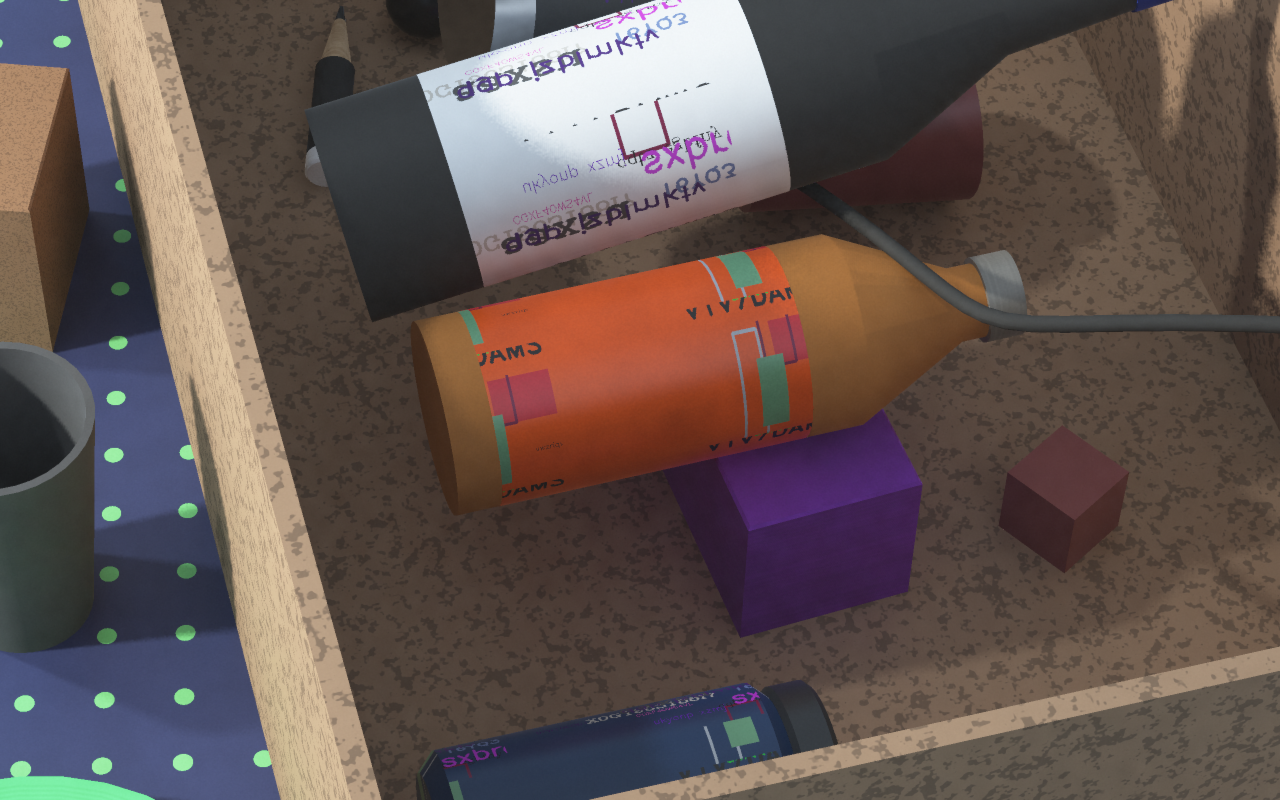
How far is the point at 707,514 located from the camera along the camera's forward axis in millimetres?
1207

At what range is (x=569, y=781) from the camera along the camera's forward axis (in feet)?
3.550

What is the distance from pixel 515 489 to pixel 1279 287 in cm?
30.5

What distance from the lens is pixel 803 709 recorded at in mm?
1106

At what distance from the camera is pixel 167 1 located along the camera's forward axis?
1410 millimetres

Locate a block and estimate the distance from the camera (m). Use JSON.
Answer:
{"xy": [1063, 498], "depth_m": 1.211}

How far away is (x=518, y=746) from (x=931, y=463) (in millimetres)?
238

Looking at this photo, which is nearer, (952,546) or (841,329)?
(841,329)

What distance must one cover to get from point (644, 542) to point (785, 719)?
14.6 centimetres

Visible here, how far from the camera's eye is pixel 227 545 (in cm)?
117.4

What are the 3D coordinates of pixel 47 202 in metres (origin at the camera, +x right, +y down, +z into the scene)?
(-0.218, -0.073, 1.258)

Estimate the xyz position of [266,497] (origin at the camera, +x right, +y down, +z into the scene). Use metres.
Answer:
(-0.107, 0.028, 0.977)

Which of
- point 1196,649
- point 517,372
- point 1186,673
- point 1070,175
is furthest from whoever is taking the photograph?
point 1070,175

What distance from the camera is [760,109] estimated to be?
1140 mm

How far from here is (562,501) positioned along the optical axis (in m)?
1.245

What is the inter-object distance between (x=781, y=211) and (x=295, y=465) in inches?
8.84

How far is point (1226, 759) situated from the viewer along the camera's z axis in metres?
0.963

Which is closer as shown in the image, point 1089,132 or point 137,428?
point 137,428
